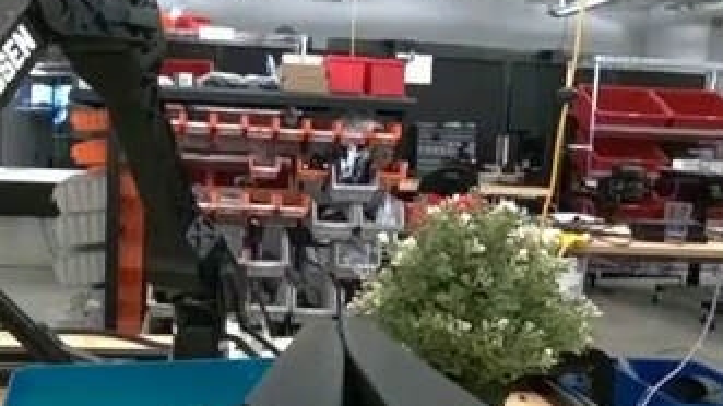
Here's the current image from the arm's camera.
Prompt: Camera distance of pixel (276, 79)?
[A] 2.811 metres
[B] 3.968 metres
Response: A

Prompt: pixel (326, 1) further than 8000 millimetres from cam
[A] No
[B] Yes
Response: A

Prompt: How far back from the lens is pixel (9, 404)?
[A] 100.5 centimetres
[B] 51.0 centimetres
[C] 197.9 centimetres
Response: B

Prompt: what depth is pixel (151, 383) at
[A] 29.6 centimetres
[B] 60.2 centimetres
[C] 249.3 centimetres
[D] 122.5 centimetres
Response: B

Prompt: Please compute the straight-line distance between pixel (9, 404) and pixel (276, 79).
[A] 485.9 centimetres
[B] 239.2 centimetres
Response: B

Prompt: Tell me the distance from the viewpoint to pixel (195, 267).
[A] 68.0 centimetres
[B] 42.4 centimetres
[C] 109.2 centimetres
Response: A

